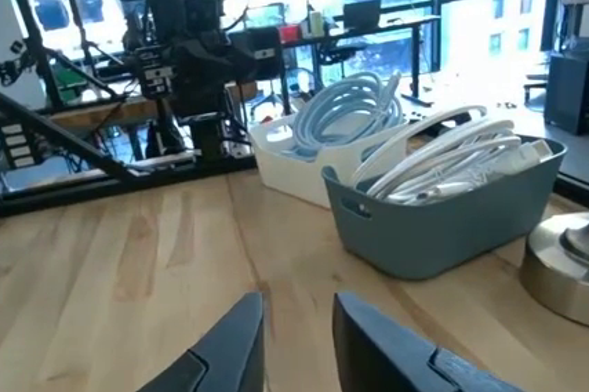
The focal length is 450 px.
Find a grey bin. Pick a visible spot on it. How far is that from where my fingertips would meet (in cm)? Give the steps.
Where the fingertips would meet: at (309, 318), depth ≈ 10.9 cm
Grey bin: at (413, 240), depth ≈ 36.0 cm
Forward = object depth − fingertip depth = 36.0 − 10.9 = 25.1 cm
Right of the fingertips ≈ 10.7 cm
Down from the fingertips ≈ -1.9 cm
Distance = √(forward² + right² + down²) = √(25.1² + 10.7² + (-1.9)²) = 27.4 cm
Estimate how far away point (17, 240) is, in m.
0.61
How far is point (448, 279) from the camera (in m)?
0.38
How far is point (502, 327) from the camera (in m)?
0.32
